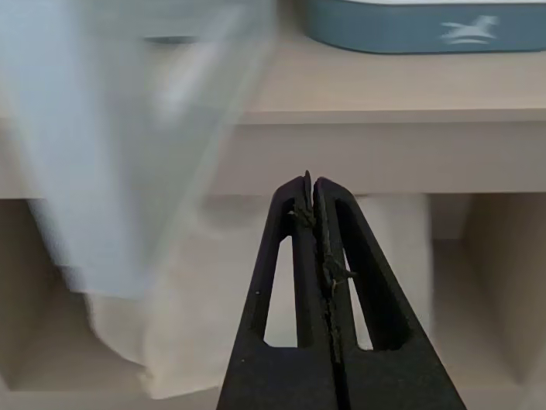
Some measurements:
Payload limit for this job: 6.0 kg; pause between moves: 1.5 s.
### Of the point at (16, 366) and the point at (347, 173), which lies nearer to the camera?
The point at (347, 173).

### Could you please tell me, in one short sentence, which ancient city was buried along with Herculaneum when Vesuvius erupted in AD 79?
Pompeii was buried along with Herculaneum in that eruption.

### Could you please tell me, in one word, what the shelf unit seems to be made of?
Wood

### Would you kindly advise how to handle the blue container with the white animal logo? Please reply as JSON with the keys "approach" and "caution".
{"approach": "Hold it firmly by its sides and lift it slowly while keeping it level", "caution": "Avoid tilting it in case there is something inside"}

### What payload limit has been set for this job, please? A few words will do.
6.0 kg

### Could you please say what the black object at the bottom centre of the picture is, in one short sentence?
It is a pair of black gripper fingers, held closed together.

